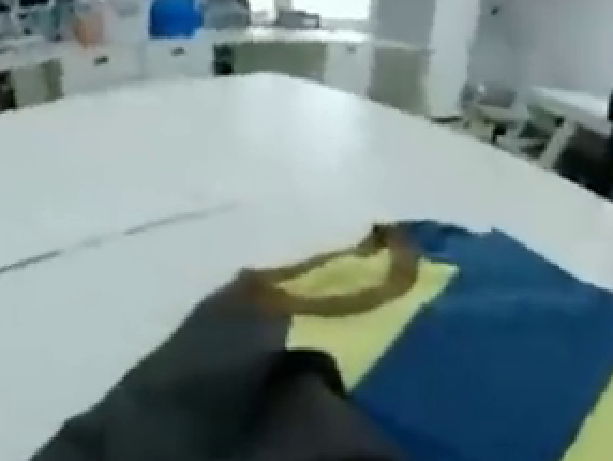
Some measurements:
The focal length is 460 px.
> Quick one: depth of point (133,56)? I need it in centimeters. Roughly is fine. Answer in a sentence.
The camera is separated from point (133,56) by 199cm.
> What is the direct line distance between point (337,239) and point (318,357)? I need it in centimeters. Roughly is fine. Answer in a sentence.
Going straight from point (337,239) to point (318,357) covers 15cm.
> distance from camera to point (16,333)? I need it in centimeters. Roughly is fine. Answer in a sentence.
Point (16,333) has a depth from the camera of 22cm.
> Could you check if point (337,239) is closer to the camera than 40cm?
Yes.
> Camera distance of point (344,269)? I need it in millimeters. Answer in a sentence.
The estimated depth of point (344,269) from the camera is 300mm.
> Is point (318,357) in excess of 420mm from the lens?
No.
